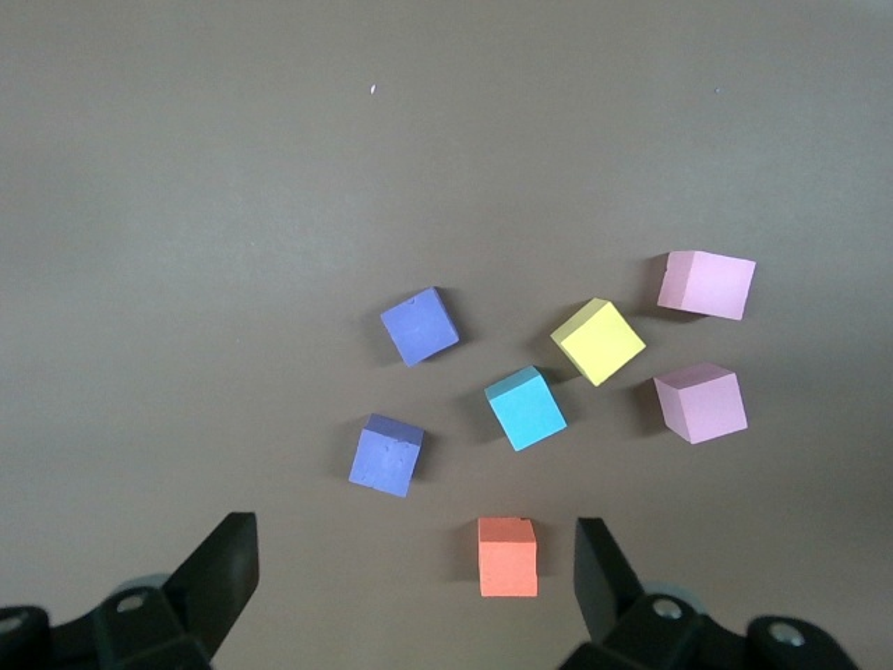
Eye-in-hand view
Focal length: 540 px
Question: Which side is the light blue block located at column 522, row 401 on compared to the pink cube located at column 705, row 282 in the image, right or left?
Answer: left

Question: Should the pink block located at column 702, row 405 go left or right if it is to be horizontally centred in this photo?
Answer: left

Question: If someone slid the light blue block located at column 522, row 401 over to the pink cube located at column 705, row 282, would it travel up or down in the frame?
Answer: up

Question: Is the light blue block located at column 522, row 401 narrow enough for the robot's fingers, which open to 4 cm? Yes or no?
Answer: No.

Question: Relative to the pink cube located at column 705, row 282, how far left/right, up/down and forward/back is the yellow block located at column 600, row 342, using the camera's directions? In cm, please. Positive means right and down and forward.
Answer: [-10, +6, +1]

Question: Is the width of the pink cube located at column 705, row 282 over 4 cm? Yes or no?
Answer: Yes.

